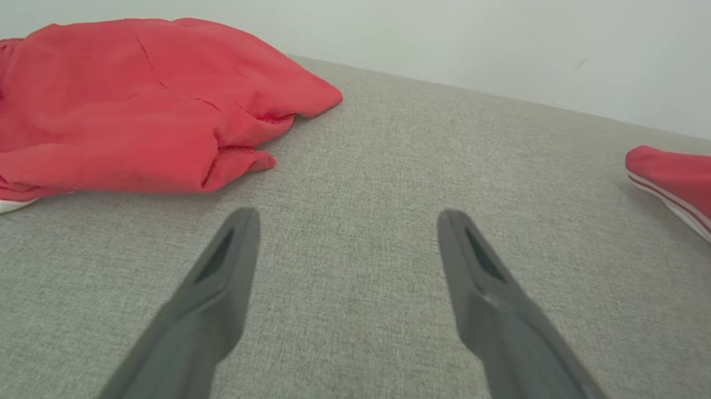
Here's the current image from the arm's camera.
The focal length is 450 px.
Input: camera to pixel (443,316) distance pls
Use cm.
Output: 20.3 centimetres
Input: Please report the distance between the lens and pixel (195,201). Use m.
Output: 0.232 metres
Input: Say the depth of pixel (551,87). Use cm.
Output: 61.8 centimetres
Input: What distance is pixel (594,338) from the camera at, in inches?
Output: 8.1 inches
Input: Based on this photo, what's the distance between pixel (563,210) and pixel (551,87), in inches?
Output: 16.0 inches
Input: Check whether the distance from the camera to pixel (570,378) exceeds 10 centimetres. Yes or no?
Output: no
